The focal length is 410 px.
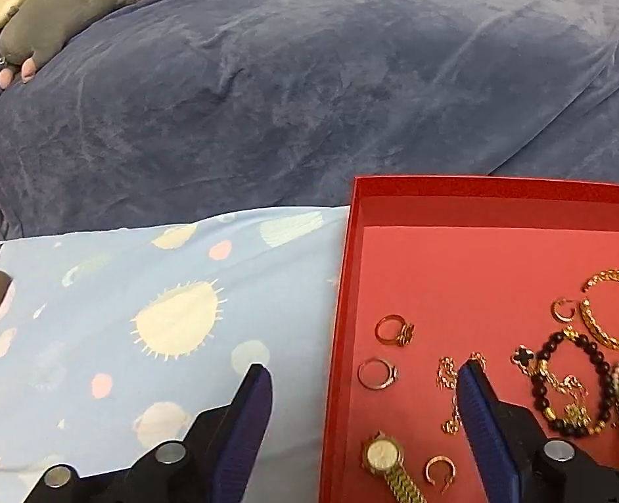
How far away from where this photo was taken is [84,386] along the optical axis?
0.26 metres

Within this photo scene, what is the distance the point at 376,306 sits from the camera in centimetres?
25.7

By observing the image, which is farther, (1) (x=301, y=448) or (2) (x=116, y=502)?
(1) (x=301, y=448)

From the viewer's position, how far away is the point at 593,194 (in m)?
0.23

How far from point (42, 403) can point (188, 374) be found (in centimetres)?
13.5

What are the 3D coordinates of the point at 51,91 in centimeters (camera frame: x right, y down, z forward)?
(-57.2, -34.7, 70.8)

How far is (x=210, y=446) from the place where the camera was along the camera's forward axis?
8.0 centimetres

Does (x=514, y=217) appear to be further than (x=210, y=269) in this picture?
No

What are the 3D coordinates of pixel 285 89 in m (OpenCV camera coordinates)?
(-0.047, -0.276, 0.657)

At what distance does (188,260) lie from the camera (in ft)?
1.00

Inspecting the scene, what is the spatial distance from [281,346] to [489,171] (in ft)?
1.89

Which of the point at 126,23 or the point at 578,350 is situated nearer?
the point at 578,350

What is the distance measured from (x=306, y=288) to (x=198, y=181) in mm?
604

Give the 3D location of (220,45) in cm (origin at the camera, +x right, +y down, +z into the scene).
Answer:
(-16.6, -36.1, 64.2)

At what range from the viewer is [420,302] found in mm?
254

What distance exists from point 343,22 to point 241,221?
45.8cm

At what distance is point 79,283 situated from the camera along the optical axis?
316 millimetres

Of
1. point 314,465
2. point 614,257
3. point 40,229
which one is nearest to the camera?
point 314,465

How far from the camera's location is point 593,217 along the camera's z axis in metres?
0.25

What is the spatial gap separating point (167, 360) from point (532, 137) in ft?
2.18

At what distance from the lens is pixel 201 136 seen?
29.07 inches

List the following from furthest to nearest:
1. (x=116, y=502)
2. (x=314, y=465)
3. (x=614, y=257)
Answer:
1. (x=614, y=257)
2. (x=314, y=465)
3. (x=116, y=502)

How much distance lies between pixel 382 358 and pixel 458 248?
0.10 metres
